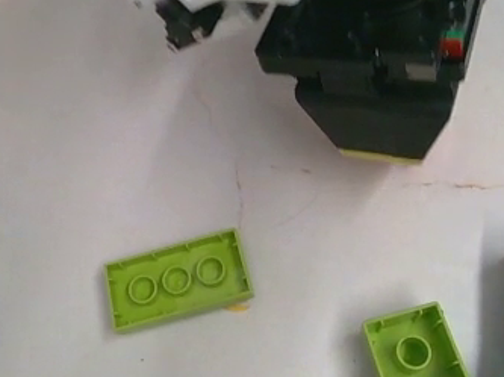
1. With 20 centimetres more along my pointing direction, would I still be short of the lime plate at (x=177, y=279)? Answer in JSON.
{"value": false}
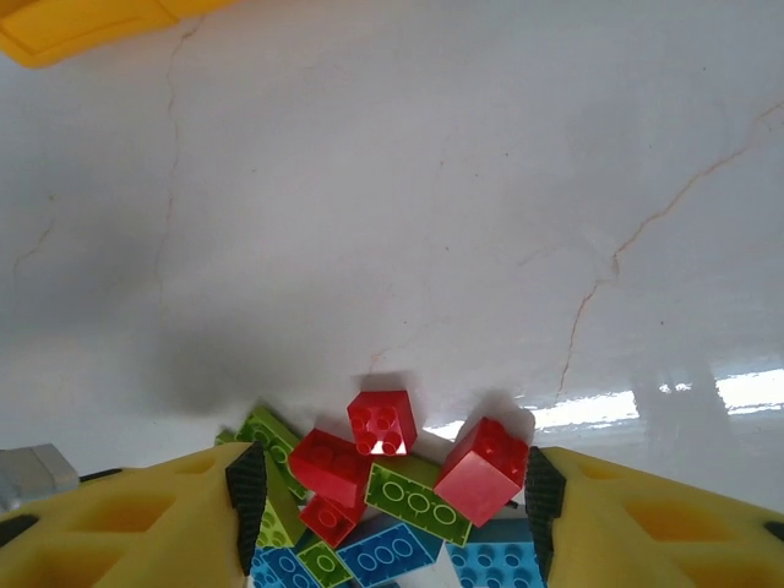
2. With 30 centimetres more along my pointing direction, would I still be short of the yellow bin at (x=74, y=25)? Answer in JSON.
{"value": false}
